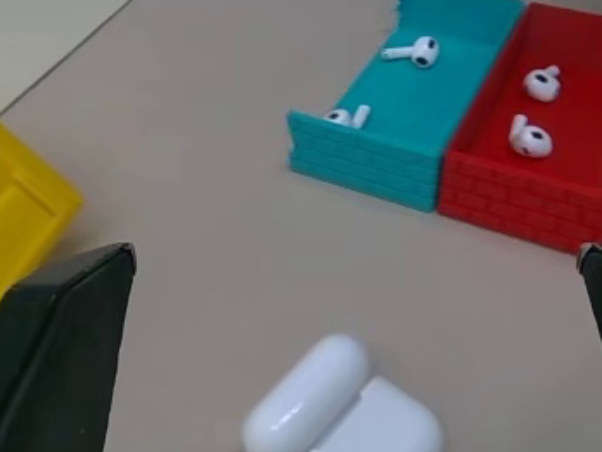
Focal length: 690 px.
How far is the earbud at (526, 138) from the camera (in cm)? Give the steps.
Physical size ≈ 2.3 cm
Endpoints: (510, 127), (549, 154)
Apparent size = √((549 - 510)² + (154 - 127)²) = 47 px
Distance = focal length · physical size / apparent size = 690 · 2.3 / 47 = 33.8 cm
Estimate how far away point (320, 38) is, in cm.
40.4
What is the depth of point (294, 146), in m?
0.313
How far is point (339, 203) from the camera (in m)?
0.306
